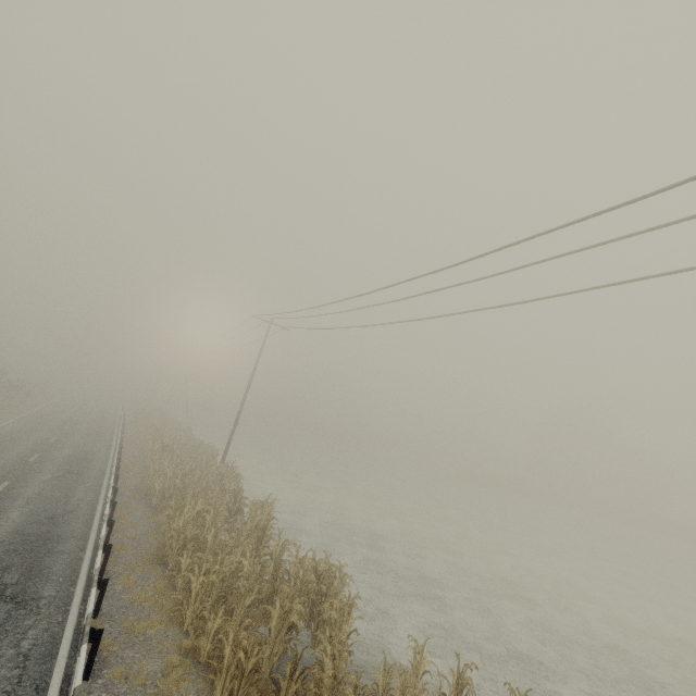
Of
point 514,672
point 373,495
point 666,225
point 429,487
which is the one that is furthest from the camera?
point 429,487

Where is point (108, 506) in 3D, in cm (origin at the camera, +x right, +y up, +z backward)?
(-908, -599, -1317)

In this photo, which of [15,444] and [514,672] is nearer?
[514,672]

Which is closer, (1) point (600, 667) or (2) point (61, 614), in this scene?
(2) point (61, 614)

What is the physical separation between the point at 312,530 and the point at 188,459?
10242mm

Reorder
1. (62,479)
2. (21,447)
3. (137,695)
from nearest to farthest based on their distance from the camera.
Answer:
(137,695)
(62,479)
(21,447)

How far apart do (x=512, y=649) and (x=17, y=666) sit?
13.8 metres

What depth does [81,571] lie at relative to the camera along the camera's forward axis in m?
10.2

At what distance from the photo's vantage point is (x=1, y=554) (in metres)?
10.1

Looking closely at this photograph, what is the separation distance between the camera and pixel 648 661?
13.3m

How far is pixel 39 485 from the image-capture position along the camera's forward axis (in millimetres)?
15664

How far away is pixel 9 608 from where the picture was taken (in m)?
8.12

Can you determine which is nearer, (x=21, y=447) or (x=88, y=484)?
(x=88, y=484)

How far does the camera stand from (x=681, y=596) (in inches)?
908

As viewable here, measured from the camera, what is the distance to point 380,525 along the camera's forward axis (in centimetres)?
2323

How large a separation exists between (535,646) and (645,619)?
995 cm

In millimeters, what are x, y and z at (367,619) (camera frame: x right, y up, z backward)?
(648, -9241, -11852)

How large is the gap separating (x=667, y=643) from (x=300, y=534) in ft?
55.9

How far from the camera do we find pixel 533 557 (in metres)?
24.2

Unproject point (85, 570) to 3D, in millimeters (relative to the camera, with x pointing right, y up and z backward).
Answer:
(-7800, -6605, -10336)
